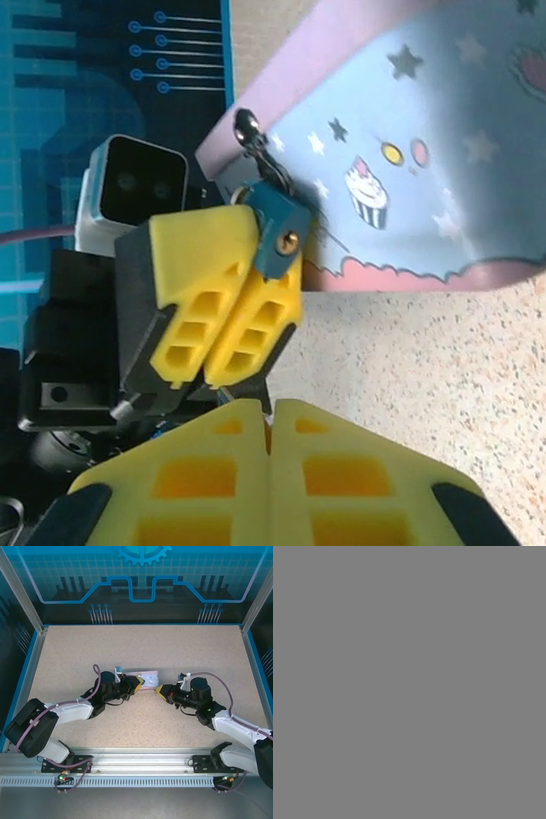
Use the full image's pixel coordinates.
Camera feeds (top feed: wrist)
Lining up with the pale lavender tin near <497, 112> — what's the left/right and up/down move for the gripper? (Unit: inches)
right by 1.8, up by 1.9

